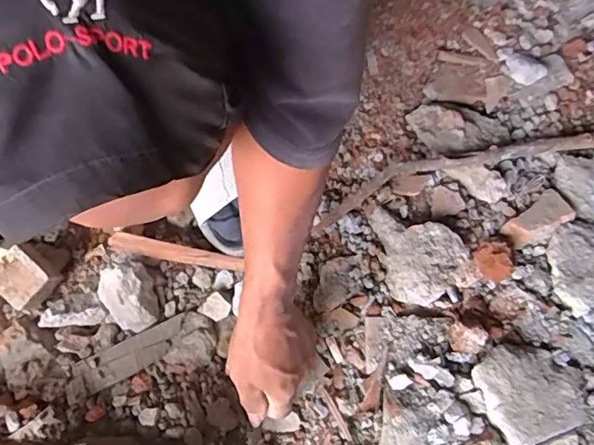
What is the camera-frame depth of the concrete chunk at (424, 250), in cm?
52.8
